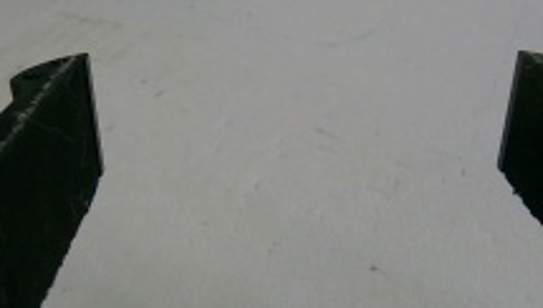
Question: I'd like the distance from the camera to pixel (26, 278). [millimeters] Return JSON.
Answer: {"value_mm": 80}

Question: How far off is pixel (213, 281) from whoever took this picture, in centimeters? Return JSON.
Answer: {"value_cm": 19.6}

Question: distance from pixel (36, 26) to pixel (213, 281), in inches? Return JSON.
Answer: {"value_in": 8.4}

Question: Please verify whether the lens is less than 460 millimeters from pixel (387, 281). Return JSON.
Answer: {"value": true}

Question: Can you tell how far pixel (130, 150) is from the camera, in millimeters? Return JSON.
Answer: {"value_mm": 244}

